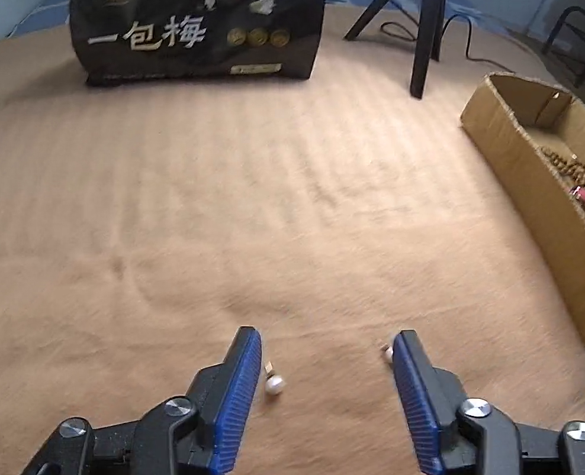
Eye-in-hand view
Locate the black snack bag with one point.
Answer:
x=200, y=9
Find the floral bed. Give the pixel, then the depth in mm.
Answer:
floral bed not visible
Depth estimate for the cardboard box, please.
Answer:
approximately 238 mm
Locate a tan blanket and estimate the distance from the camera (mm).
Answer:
x=144, y=226, 226 mm
